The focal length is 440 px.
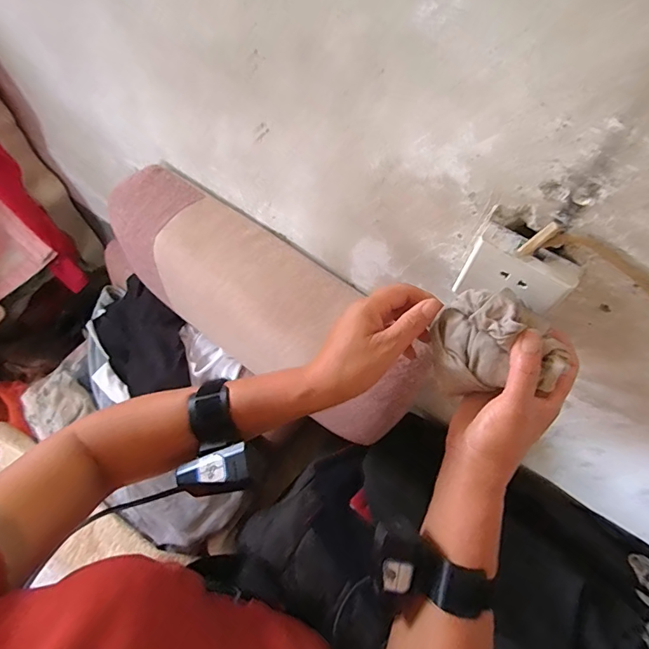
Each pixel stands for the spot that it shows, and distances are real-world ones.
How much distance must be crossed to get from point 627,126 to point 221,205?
0.522 m

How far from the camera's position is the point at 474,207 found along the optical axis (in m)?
0.389

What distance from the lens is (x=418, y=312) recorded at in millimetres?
371

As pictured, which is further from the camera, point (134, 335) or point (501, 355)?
point (134, 335)

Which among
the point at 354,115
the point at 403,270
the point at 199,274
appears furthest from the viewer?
the point at 199,274

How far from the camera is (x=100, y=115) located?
2.476 ft

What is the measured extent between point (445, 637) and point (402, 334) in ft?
0.750

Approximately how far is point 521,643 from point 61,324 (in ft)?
4.727

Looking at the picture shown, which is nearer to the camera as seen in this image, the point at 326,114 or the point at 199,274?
the point at 326,114

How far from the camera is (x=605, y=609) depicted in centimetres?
61.3

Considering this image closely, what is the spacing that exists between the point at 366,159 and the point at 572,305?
0.239 meters

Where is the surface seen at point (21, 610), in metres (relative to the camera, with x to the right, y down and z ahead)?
(-0.167, 0.157, 0.247)

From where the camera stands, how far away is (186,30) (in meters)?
0.446

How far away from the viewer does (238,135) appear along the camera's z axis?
525mm

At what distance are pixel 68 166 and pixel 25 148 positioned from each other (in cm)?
12.9

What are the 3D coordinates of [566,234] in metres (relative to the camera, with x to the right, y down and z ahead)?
(0.196, -0.074, 0.353)

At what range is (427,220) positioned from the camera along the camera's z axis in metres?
0.441

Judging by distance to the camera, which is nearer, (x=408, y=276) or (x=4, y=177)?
(x=408, y=276)

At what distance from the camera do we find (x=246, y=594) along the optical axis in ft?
1.489

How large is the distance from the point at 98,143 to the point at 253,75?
0.583 metres

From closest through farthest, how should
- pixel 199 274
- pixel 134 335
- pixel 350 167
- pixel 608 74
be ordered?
pixel 608 74
pixel 350 167
pixel 199 274
pixel 134 335

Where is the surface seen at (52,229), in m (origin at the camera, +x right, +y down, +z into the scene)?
(-0.733, -0.257, 1.158)

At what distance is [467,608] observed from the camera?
1.119 ft
